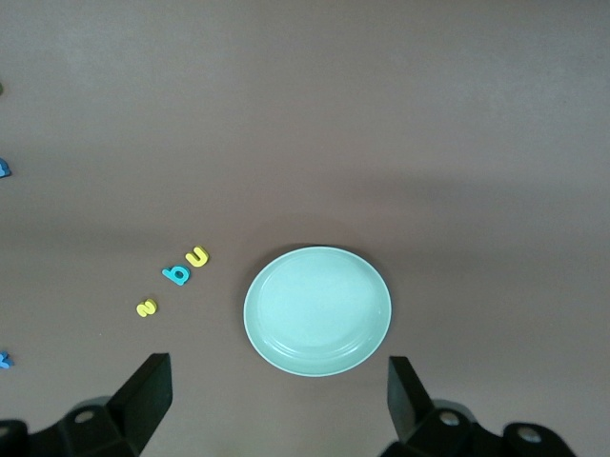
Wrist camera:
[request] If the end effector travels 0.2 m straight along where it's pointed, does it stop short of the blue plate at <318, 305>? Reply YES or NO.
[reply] YES
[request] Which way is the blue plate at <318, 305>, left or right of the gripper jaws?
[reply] right
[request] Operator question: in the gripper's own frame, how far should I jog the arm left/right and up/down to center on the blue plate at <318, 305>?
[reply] right by 0.030 m, then down by 0.086 m
